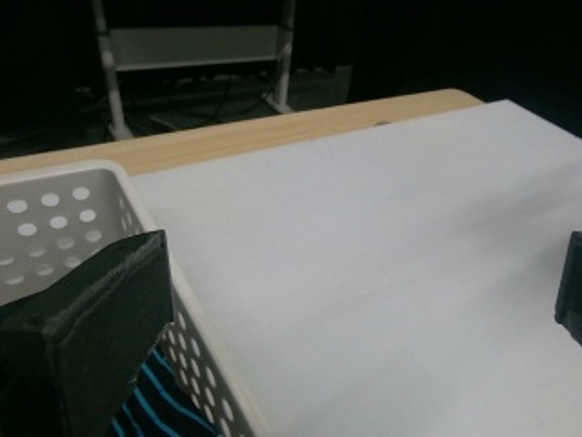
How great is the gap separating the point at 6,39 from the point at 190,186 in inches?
48.15

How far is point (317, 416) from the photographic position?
21.9 cm

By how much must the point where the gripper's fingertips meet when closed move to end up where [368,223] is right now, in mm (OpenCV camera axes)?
(49, -3, 237)

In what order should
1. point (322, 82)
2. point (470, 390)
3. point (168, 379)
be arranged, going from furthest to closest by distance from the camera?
point (322, 82) → point (470, 390) → point (168, 379)

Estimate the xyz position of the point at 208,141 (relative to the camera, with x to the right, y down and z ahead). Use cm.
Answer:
(-9.3, -8.8, 46.1)

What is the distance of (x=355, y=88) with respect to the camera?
1.650m

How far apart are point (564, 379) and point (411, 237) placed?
15.2 centimetres

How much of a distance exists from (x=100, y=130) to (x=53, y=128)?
264 mm

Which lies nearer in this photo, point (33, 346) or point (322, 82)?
point (33, 346)

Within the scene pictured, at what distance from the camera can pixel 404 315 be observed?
27.7 cm

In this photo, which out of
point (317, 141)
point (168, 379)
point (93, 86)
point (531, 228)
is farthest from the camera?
point (93, 86)

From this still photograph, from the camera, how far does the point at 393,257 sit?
12.59 inches

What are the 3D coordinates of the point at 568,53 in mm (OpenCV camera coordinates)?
(692, -412, 916)

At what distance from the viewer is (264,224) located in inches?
13.16

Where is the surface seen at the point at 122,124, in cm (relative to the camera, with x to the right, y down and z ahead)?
(-64.8, -36.4, 159.9)

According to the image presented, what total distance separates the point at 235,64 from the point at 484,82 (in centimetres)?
134.3

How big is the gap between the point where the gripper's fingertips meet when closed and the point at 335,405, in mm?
151

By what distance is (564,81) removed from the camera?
93.6cm

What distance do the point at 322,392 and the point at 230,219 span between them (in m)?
0.161

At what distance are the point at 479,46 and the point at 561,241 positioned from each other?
1.132 meters

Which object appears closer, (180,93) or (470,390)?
(470,390)

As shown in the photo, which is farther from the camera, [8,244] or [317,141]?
[317,141]

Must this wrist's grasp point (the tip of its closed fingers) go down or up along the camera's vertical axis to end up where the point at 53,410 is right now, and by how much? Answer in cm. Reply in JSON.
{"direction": "down", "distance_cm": 1.8}

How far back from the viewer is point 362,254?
32.0 centimetres

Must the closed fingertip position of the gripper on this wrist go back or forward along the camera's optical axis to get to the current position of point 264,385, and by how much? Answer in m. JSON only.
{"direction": "forward", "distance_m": 0.119}

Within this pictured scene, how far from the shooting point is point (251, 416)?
0.133 metres

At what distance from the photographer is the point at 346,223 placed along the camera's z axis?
1.137 feet
